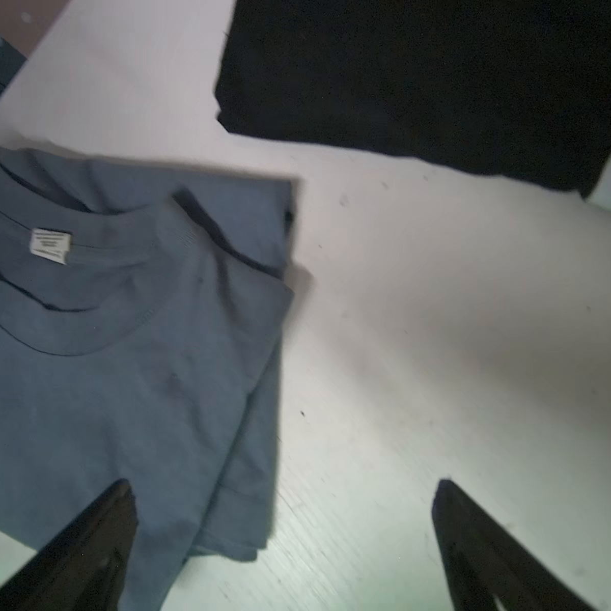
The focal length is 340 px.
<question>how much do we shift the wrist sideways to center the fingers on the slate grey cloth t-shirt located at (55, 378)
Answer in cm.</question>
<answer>left: 13.8cm</answer>
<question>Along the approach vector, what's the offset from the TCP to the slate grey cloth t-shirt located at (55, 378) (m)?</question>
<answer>0.103m</answer>
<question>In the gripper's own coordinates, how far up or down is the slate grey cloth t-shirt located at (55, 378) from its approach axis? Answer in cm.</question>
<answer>down: 4.3cm</answer>
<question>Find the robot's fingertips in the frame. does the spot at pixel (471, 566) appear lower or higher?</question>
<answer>lower</answer>
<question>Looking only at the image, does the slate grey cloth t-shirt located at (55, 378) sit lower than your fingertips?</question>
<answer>no</answer>
